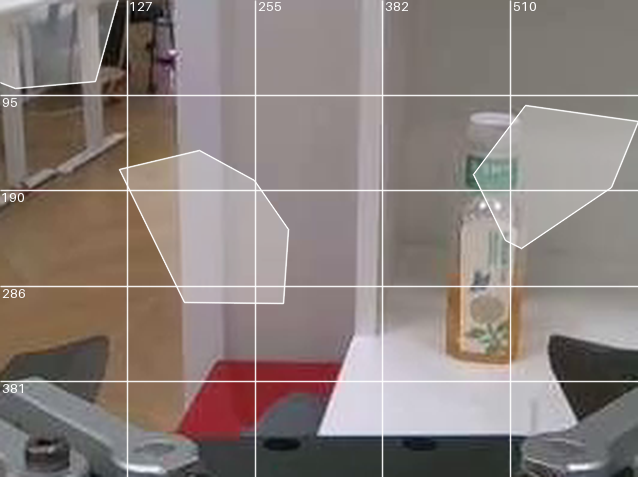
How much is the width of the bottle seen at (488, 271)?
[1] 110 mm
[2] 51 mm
[2] 51 mm

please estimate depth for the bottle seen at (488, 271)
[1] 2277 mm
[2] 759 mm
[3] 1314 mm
[2] 759 mm

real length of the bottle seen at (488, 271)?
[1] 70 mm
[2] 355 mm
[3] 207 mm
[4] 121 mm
[3] 207 mm

